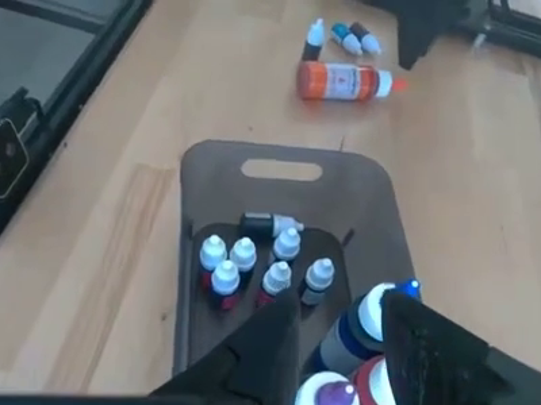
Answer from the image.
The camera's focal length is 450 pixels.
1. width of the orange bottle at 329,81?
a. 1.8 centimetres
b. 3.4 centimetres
b.
